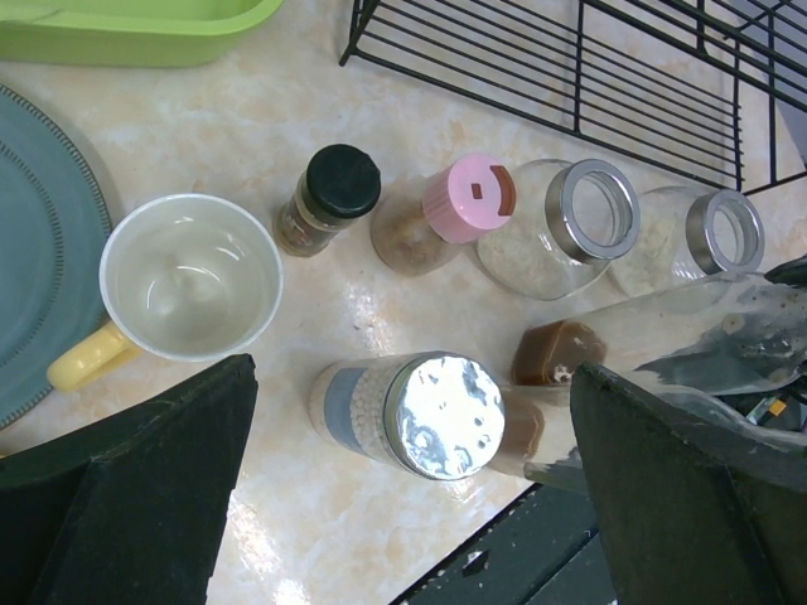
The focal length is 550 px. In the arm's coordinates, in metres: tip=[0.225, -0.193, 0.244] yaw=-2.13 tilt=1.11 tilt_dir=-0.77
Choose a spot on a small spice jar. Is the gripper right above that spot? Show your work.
Small spice jar: at (337, 194)
Going straight down, the gripper lands at: (270, 394)
Offset right in the picture ≈ 0.011 m
Offset up in the picture ≈ 0.101 m
Picture right, in the arm's axes = (cos(yaw), sin(yaw)) = (cos(-2.13), sin(-2.13)) = (-0.531, -0.848)
Picture up, in the arm's axes = (-sin(yaw), cos(yaw)) = (0.848, -0.531)
Move = offset right × picture right + offset up × picture up = 0.011 × (-0.531, -0.848) + 0.101 × (0.848, -0.531) = (0.080, -0.063) m
Goal = tip + move = (0.225, -0.193) + (0.080, -0.063) = (0.305, -0.256) m
Distance to move = √(0.080² + (-0.063)²) = 0.102 m
Lined up (within 0.02 m)? 0.102 ≥ 0.02, so no
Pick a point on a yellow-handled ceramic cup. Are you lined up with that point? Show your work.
Yellow-handled ceramic cup: at (192, 267)
Going straight down, the gripper lands at: (270, 394)
Offset right in the picture ≈ -0.055 m
Offset up in the picture ≈ 0.079 m
Picture right, in the arm's axes = (cos(yaw), sin(yaw)) = (cos(-2.13), sin(-2.13)) = (-0.531, -0.848)
Picture up, in the arm's axes = (-sin(yaw), cos(yaw)) = (0.848, -0.531)
Move = offset right × picture right + offset up × picture up = -0.055 × (-0.531, -0.848) + 0.079 × (0.848, -0.531) = (0.096, 0.005) m
Goal = tip + move = (0.225, -0.193) + (0.096, 0.005) = (0.321, -0.188) m
Distance to move = √(0.096² + 0.005²) = 0.096 m
Lined up (within 0.02 m)? 0.096 ≥ 0.02, so no
